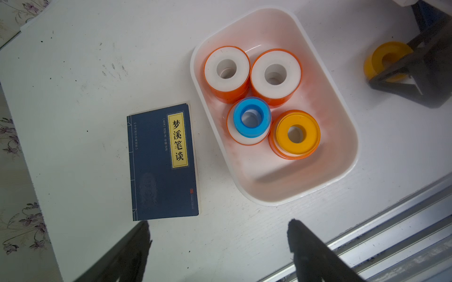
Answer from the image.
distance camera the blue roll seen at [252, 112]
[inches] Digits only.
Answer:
9.6
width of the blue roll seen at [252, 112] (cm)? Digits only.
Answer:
5.4
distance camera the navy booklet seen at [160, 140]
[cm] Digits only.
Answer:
29.0
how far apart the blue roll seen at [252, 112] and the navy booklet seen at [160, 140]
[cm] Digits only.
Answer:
17.0
